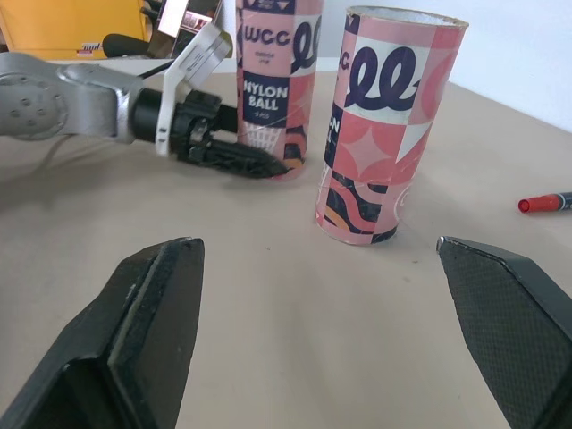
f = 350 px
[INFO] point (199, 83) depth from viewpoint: 11 in
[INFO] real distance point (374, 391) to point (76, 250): 8 in
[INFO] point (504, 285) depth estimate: 3 in
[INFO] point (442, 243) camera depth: 4 in
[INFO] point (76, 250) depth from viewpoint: 9 in
